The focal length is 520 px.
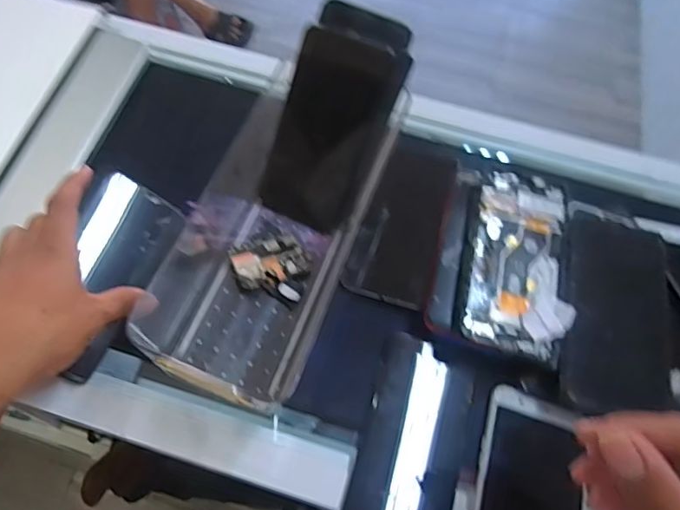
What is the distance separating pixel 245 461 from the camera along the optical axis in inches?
14.62

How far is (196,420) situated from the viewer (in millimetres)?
383

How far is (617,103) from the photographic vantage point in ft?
6.19

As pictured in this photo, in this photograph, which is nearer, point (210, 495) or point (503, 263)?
point (503, 263)

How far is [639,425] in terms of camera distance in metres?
0.26

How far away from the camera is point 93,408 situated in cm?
36.6

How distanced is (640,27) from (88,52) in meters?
2.23

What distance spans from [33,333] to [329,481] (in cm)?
22.4

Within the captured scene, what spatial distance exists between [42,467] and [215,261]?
108.4cm

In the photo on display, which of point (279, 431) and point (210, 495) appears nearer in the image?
point (279, 431)

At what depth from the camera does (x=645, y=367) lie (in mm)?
403

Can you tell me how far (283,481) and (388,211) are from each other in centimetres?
23.7

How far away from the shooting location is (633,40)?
2.09 m

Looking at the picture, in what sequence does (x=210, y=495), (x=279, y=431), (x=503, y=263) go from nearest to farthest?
1. (x=279, y=431)
2. (x=503, y=263)
3. (x=210, y=495)

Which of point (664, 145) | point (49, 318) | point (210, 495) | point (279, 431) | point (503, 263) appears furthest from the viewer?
point (664, 145)

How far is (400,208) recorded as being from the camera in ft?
1.53

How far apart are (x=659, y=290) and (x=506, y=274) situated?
11.3 cm

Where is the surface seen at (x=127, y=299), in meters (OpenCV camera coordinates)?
(-0.156, 0.033, 0.363)

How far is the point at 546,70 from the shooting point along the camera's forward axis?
1989mm

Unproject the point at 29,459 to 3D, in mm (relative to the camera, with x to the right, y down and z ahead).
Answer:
(-743, 489, 1162)

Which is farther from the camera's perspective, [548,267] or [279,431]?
[548,267]

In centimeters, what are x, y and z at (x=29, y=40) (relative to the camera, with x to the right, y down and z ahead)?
(-36.0, -24.8, 56.0)

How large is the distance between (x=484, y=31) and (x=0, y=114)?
1900mm
